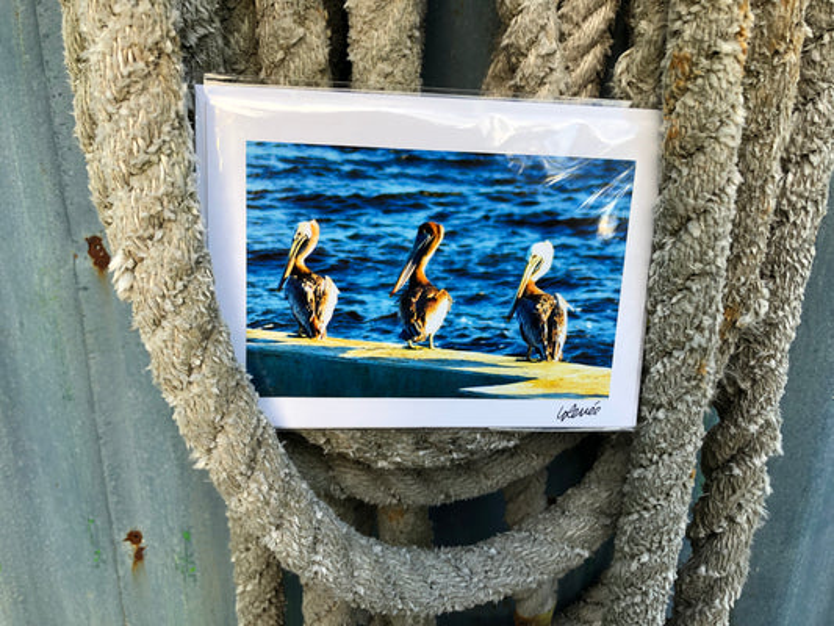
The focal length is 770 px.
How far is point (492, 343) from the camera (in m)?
0.31
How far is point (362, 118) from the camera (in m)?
0.28
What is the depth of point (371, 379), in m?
0.31
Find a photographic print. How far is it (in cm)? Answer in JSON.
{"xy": [427, 257], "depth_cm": 30.2}
